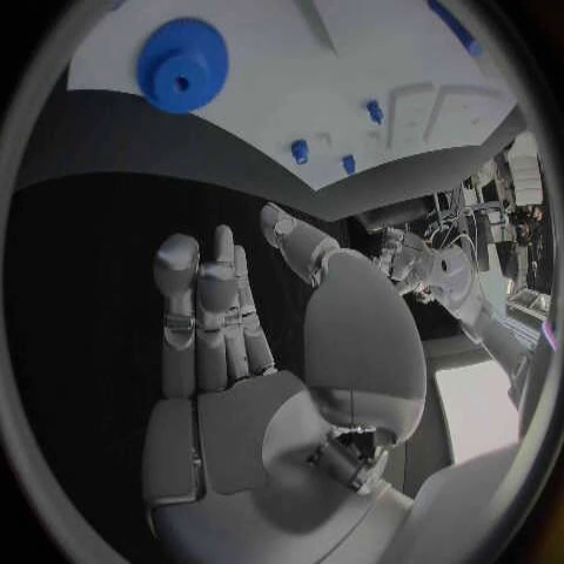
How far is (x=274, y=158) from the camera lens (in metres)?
0.20

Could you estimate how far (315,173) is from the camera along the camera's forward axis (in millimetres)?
266

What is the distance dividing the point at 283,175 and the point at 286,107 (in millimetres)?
145

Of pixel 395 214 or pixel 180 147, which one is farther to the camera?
pixel 395 214

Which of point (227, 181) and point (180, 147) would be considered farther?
point (227, 181)

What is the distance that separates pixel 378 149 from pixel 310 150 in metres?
0.12

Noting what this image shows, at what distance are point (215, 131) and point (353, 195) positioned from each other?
42.5cm

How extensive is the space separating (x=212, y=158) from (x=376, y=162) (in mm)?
289

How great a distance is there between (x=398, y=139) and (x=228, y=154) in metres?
0.25

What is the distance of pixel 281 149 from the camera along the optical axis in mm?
189

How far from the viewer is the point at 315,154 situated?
209 mm

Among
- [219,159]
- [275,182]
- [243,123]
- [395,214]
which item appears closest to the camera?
[243,123]

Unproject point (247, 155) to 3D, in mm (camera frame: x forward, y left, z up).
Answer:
(193, 41, 139)

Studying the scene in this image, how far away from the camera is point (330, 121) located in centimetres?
14.5

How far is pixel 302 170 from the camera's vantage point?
25.3 centimetres

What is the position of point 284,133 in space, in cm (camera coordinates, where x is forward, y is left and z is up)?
(16.0, -0.9, 14.2)

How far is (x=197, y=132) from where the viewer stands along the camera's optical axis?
0.13 metres

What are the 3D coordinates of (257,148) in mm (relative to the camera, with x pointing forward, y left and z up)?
(182, 25, 140)

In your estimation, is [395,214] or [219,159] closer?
[219,159]

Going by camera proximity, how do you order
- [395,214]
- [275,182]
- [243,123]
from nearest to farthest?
[243,123] → [275,182] → [395,214]

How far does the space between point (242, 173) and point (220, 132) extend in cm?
9.4

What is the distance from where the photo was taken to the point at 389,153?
20.5 cm

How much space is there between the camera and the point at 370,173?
287mm
